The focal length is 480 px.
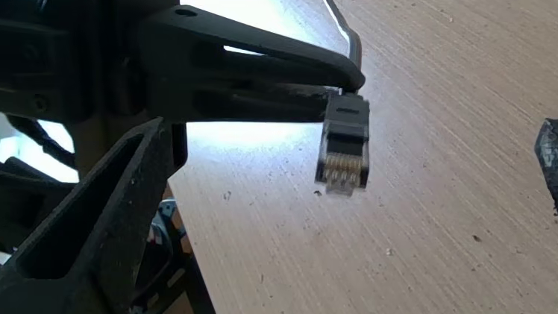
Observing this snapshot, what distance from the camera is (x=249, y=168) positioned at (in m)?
0.495

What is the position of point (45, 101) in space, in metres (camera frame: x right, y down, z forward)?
(-0.082, -0.020, 0.176)

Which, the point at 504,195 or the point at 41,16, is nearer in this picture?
the point at 41,16

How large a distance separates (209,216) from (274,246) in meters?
0.113

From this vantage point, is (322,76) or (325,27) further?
(325,27)

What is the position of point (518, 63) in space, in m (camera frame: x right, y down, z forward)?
(0.164, -0.064, 0.316)

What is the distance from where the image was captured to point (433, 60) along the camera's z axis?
36.9 centimetres

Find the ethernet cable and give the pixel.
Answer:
(343, 143)

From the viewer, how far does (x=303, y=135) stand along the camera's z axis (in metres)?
0.451

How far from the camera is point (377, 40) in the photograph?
418 millimetres

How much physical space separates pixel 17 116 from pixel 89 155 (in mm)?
30

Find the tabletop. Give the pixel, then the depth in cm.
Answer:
(433, 265), 31.7 cm

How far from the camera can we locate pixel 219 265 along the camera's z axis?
48.3 centimetres

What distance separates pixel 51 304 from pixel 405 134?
0.327 m

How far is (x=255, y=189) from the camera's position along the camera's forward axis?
478 millimetres

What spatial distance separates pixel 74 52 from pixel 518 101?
0.882 feet

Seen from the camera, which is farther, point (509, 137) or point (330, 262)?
point (330, 262)

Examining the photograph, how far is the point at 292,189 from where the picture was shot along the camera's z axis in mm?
439

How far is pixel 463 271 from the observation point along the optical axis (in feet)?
0.989
